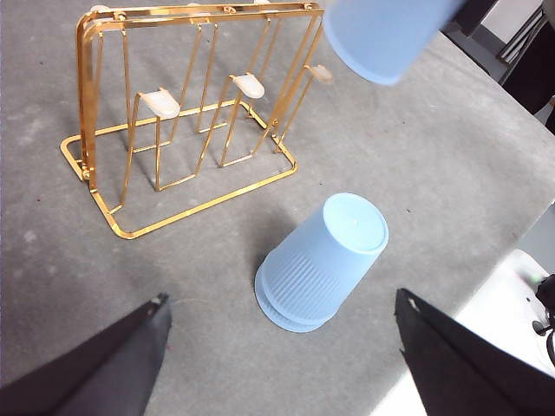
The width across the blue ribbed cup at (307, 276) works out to 7.0 cm.
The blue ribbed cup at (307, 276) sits 31.4 cm from the camera.
